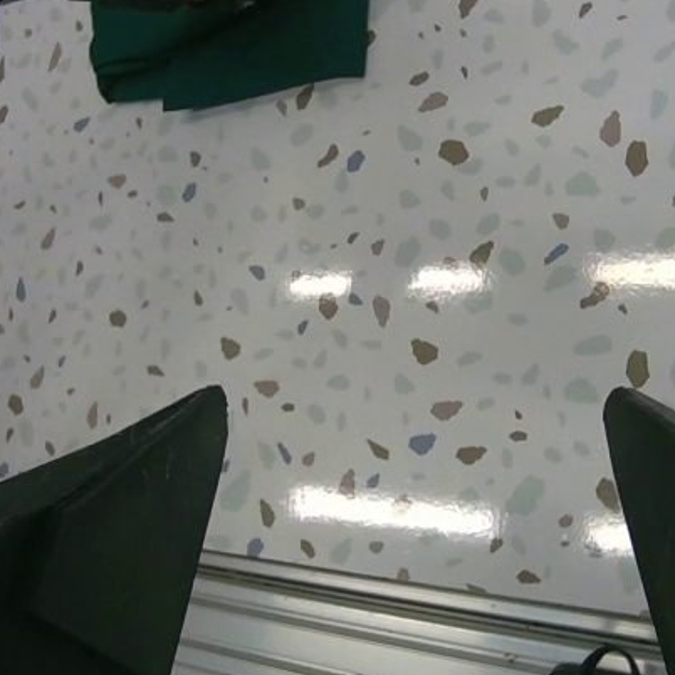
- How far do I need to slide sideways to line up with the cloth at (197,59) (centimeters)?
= 17.0 left
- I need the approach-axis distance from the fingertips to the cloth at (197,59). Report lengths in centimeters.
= 39.0
